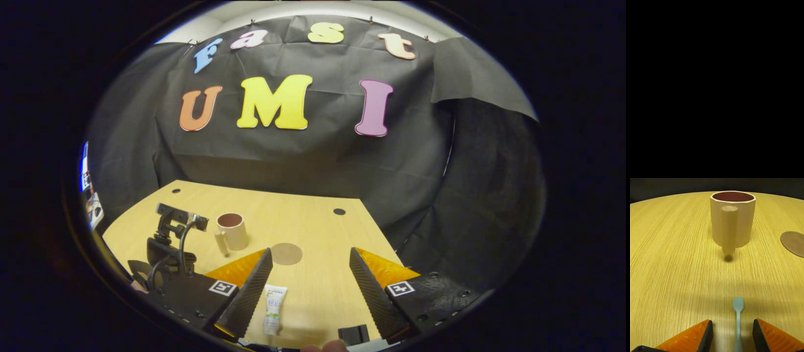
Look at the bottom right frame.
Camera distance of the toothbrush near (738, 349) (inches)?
4.7 inches
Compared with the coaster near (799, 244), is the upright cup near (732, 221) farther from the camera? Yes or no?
No
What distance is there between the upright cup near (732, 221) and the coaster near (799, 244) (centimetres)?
16.6 centimetres
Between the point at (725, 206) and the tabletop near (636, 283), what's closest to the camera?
The point at (725, 206)
